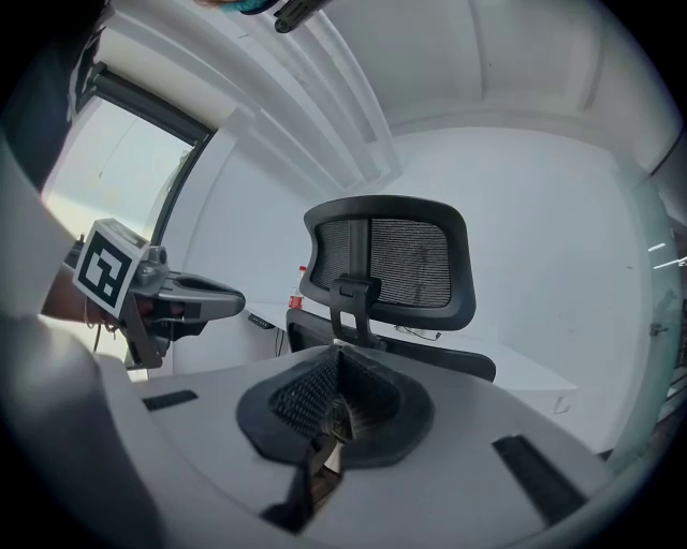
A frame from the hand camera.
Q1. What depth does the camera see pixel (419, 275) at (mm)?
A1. 235 millimetres

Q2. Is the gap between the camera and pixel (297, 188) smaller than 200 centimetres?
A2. Yep

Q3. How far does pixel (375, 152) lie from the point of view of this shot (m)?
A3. 1.056 metres

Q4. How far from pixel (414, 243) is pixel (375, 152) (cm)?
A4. 120.1 centimetres

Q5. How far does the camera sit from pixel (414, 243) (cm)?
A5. 22.5 centimetres

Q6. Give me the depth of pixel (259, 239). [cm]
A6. 78.7 centimetres

